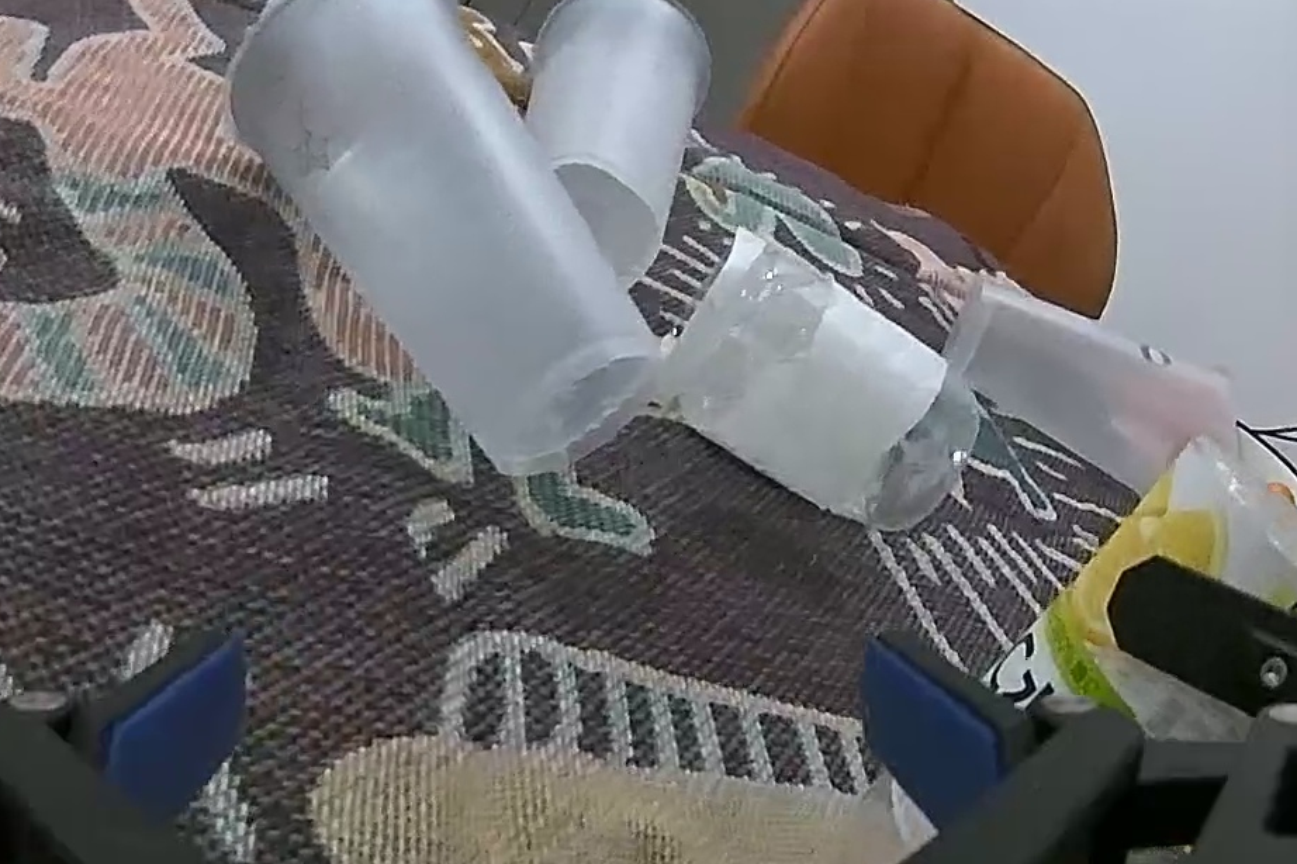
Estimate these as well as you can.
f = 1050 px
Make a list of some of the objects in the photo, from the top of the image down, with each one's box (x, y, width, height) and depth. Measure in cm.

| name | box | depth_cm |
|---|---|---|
| clear plastic container | [663, 232, 319, 299] | 31.8 |
| clear plastic container | [945, 277, 290, 214] | 48.5 |

